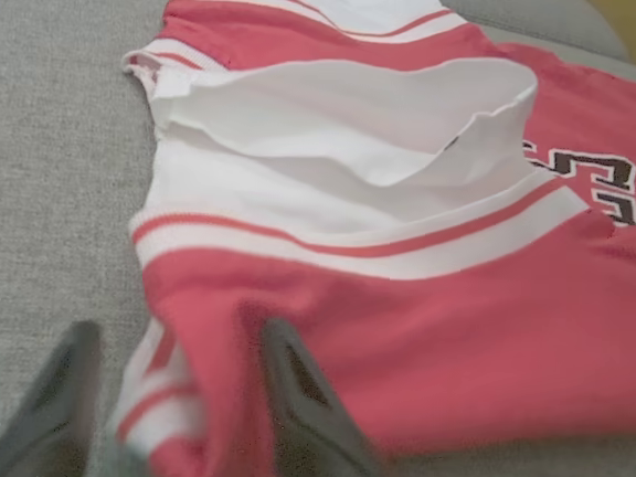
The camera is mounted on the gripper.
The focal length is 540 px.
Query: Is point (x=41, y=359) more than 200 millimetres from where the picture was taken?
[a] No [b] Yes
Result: [a] No
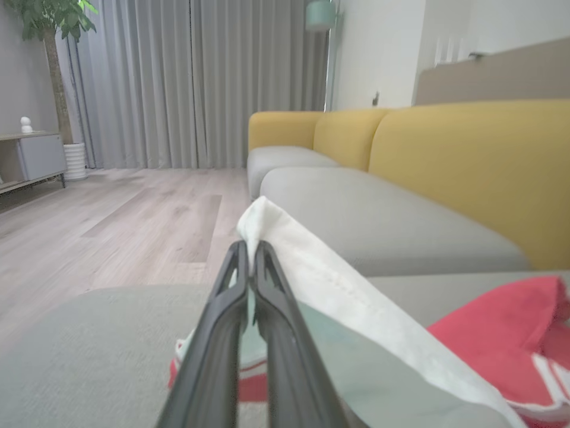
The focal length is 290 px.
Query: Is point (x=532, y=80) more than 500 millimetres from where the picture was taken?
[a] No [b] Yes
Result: [b] Yes
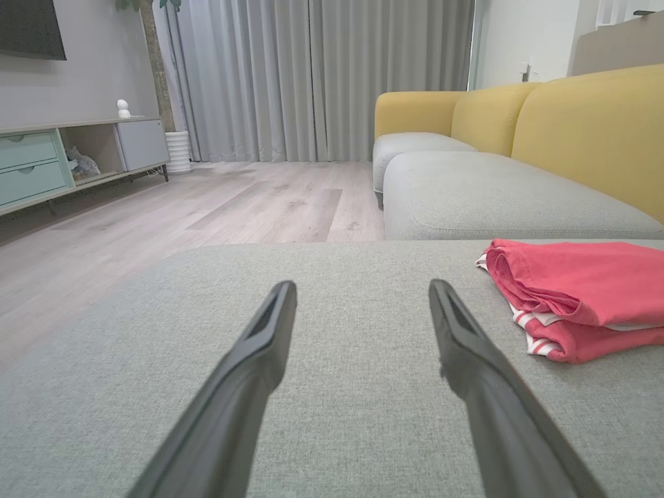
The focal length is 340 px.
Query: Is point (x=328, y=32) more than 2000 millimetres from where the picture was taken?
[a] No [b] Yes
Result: [b] Yes
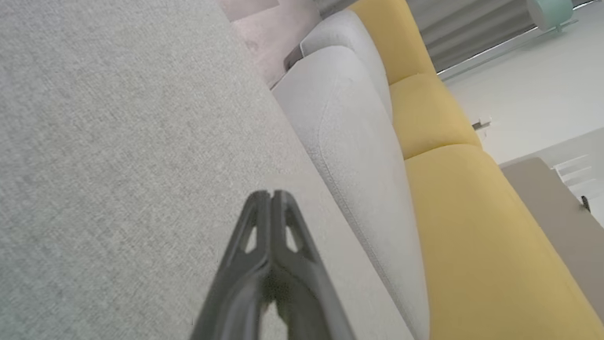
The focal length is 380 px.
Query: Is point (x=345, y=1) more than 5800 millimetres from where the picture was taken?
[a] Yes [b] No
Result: [b] No
